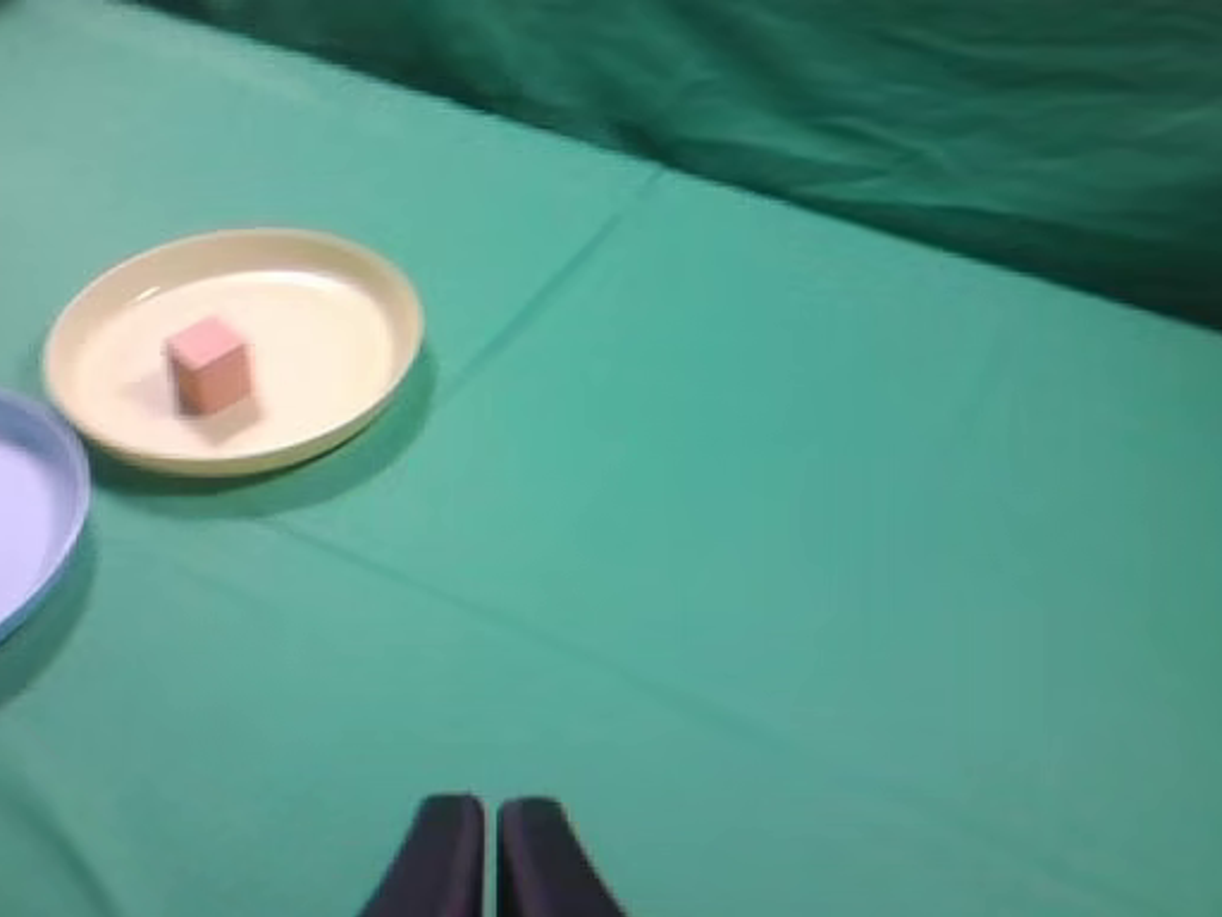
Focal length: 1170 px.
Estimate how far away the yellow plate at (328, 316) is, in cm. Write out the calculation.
True span ~ 19.0 cm
Edges: (46, 352), (416, 352)
Apparent span = 416 - 46 = 370 px
Distance = focal length * true span / apparent span = 1170 * 19.0 / 370 = 60.1 cm
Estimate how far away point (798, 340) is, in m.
0.623
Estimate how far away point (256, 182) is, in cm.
74.6
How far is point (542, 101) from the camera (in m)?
0.797
